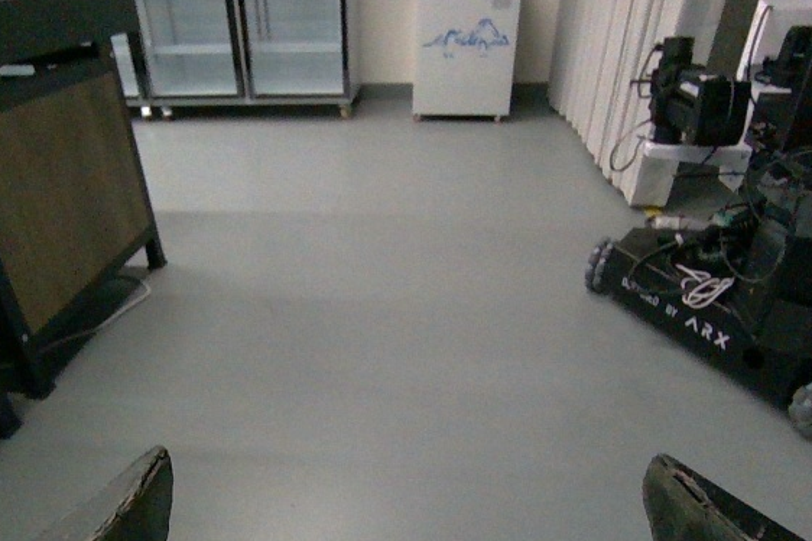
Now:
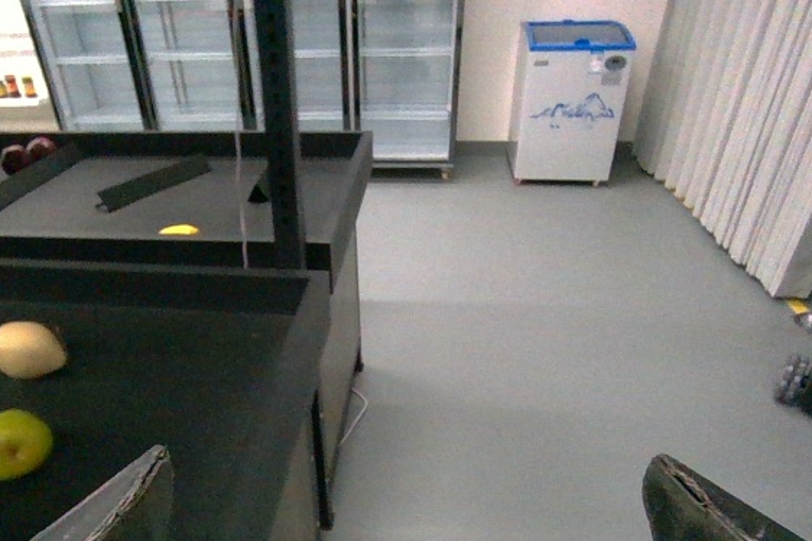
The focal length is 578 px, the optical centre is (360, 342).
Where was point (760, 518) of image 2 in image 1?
on the gripper
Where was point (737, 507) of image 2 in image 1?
on the gripper
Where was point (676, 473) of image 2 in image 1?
on the gripper
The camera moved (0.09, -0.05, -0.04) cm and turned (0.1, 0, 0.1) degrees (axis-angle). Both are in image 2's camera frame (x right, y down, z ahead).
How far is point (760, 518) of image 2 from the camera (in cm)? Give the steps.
Match in image 1: it moves with the camera, so can't triangulate
Depth ≈ 8.1 cm
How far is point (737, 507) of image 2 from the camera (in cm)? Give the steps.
Match in image 1: it moves with the camera, so can't triangulate
Depth ≈ 8.3 cm
